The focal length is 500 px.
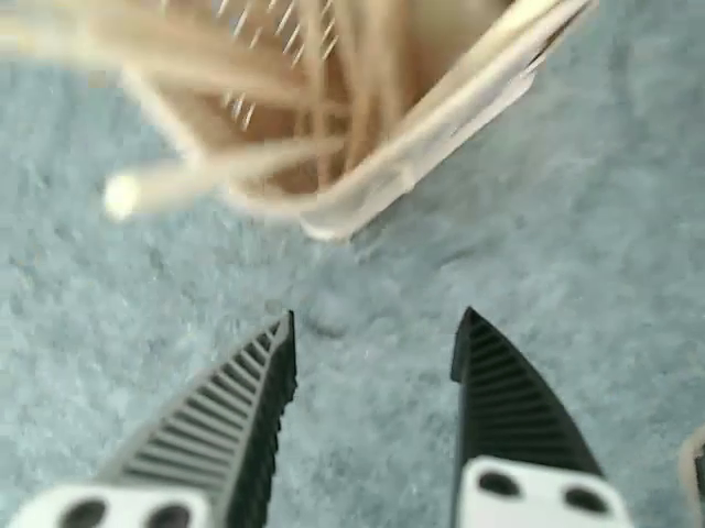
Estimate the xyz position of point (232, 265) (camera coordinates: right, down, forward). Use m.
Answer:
(-0.059, -0.001, 0.250)

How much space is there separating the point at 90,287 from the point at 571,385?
244 millimetres

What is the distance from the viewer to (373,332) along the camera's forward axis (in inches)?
9.58

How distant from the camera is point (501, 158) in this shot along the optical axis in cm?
23.4

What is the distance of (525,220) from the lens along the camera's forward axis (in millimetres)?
234

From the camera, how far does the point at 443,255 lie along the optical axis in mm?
238

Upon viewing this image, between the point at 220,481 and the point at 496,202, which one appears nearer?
the point at 220,481

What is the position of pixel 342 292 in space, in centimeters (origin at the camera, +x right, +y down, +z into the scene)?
(-0.4, 1.2, 24.4)

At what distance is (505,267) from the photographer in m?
0.236

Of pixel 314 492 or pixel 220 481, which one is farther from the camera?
pixel 314 492

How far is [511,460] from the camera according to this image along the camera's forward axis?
3.26 inches

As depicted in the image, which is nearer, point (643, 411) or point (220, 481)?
point (220, 481)

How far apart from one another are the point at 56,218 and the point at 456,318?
21.1 cm

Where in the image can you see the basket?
(373, 187)

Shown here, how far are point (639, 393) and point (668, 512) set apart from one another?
5.9 cm

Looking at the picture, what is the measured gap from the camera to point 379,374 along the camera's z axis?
0.799ft

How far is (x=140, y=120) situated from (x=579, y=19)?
8.53 inches

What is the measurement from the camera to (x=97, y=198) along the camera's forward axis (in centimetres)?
25.7
